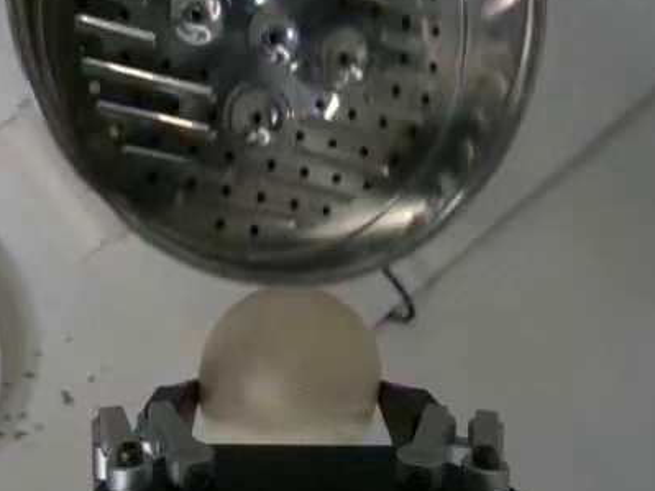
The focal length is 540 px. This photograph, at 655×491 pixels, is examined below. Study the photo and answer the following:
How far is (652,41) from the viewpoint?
2.097 feet

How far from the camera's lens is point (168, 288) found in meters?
0.499

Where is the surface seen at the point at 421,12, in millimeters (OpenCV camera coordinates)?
(61, -155, 373)

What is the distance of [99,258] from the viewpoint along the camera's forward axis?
471 millimetres

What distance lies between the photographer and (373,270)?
0.331 metres

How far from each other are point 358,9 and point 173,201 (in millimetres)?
175

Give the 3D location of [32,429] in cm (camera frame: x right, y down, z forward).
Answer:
(-28.3, 17.6, 47.7)

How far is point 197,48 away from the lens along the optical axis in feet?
1.095

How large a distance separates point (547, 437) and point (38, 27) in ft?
2.336

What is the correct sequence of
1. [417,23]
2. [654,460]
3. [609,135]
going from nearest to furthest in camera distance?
[417,23] → [609,135] → [654,460]

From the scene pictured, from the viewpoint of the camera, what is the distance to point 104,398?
0.496 m

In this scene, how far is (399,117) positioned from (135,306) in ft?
0.963

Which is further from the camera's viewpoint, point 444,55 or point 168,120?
point 444,55

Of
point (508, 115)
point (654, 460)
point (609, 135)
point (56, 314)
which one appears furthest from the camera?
point (654, 460)

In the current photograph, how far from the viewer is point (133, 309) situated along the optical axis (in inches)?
19.33

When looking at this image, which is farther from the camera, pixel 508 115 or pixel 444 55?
pixel 444 55

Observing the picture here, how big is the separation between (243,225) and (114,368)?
240 mm

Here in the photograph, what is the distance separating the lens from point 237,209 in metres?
0.359

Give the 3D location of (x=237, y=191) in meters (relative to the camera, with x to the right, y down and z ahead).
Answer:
(-0.061, -0.036, 0.358)

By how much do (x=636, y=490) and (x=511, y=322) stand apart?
347mm

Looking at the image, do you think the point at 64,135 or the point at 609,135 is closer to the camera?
the point at 64,135

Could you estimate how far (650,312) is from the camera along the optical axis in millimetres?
717

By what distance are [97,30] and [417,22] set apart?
0.207 meters
